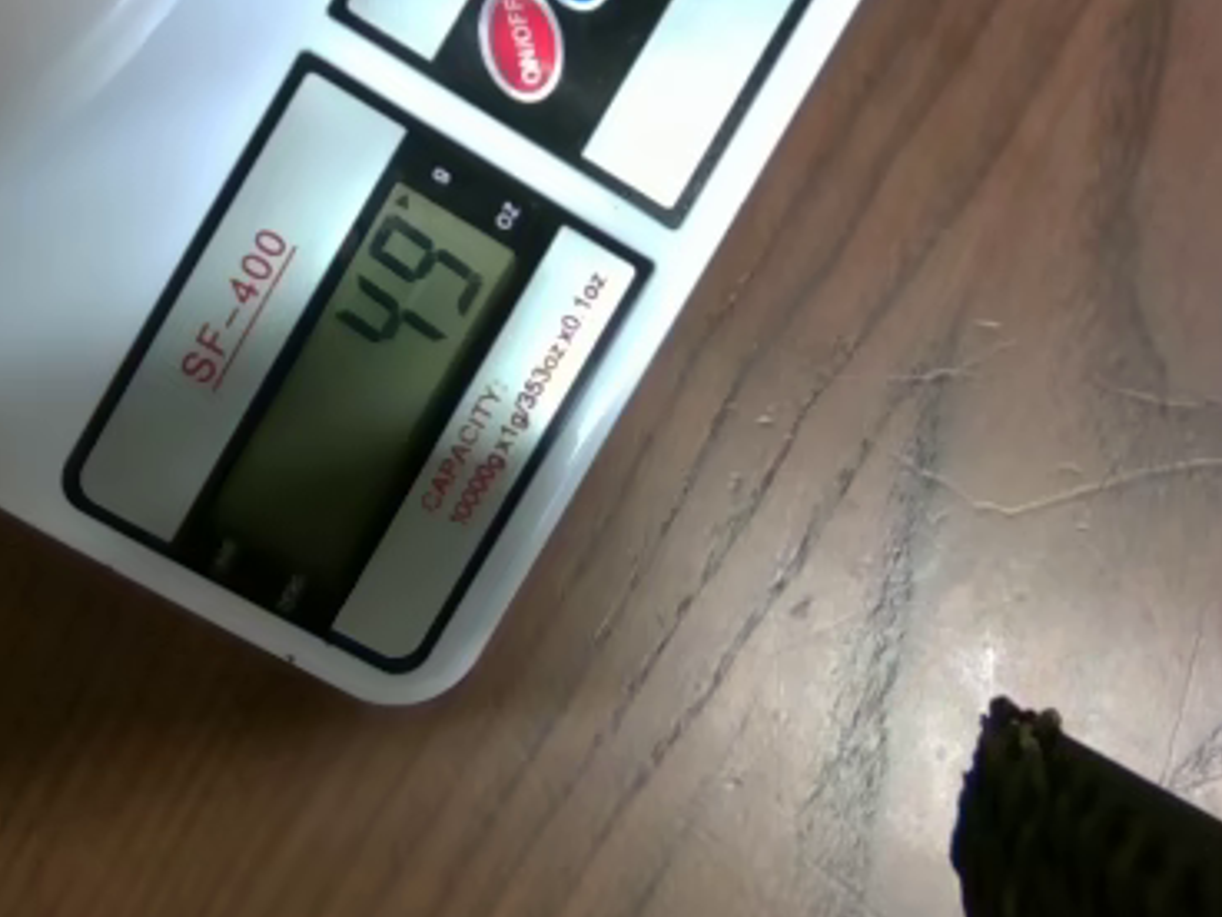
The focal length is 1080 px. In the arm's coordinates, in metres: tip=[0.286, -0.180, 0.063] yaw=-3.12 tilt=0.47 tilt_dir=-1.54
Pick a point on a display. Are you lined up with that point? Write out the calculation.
Display: pixel (363, 400)
Going straight down, the gripper lands at: (463, 648)
Offset right in the picture ≈ -0.014 m
Offset up in the picture ≈ 0.034 m
Picture right, in the arm's axes = (cos(yaw), sin(yaw)) = (cos(-3.12), sin(-3.12)) = (-1.000, -0.022)
Picture up, in the arm's axes = (-sin(yaw), cos(yaw)) = (0.022, -1.000)
Move = offset right · picture right + offset up · picture up = -0.014 · (-1.000, -0.022) + 0.034 · (0.022, -1.000) = (0.015, -0.034) m
New position = tip + move = (0.286, -0.180) + (0.015, -0.034) = (0.301, -0.214) m
Distance to move = √(0.015² + (-0.034)²) = 0.037 m
Lined up (within 0.02 m)? 0.037 ≥ 0.02, so no
